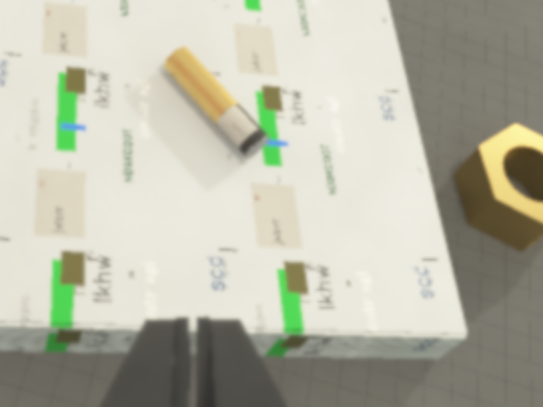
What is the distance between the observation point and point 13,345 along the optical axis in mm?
247

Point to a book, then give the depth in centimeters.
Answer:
(83, 161), 26.6 centimeters

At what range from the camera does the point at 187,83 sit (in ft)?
0.94

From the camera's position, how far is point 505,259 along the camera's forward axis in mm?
325

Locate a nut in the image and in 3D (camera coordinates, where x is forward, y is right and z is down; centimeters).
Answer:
(531, 173), at (33.9, 10.0, -1.2)

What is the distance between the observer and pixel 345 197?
290 mm

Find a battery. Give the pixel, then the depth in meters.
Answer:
[217,101], 0.282 meters

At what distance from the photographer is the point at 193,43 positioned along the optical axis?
30.4cm

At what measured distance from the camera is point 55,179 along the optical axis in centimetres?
26.0
